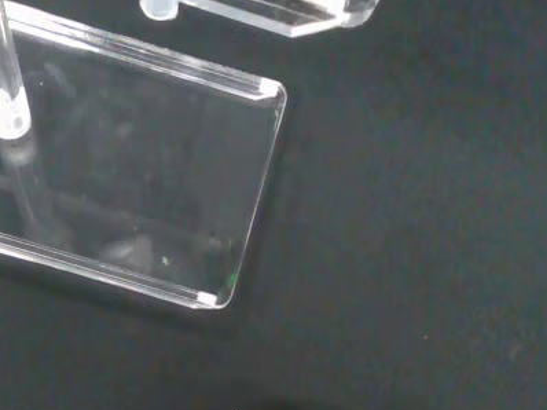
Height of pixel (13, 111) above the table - 24 mm
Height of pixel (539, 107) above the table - 0 mm
